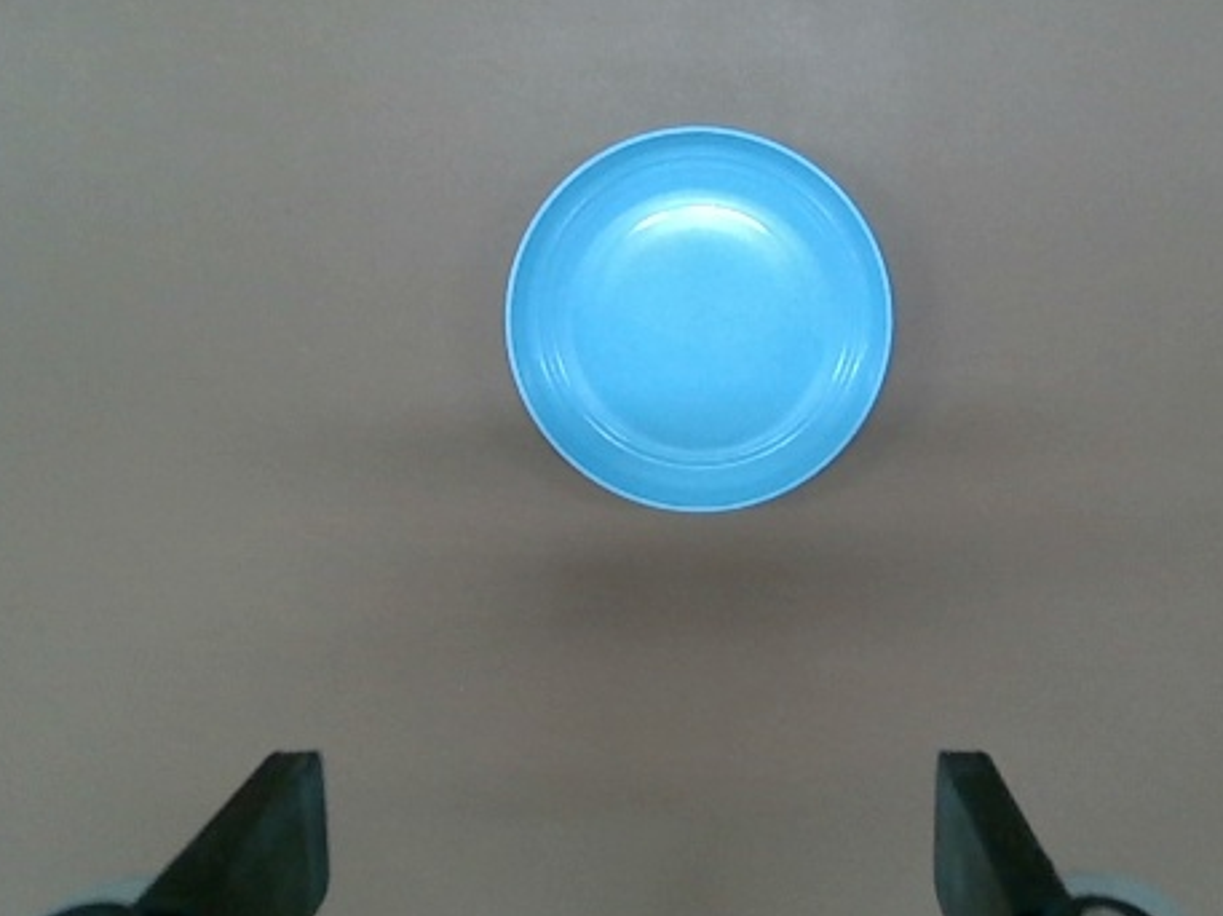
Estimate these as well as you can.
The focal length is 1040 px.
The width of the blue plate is 197 millimetres.
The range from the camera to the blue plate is 546 millimetres.
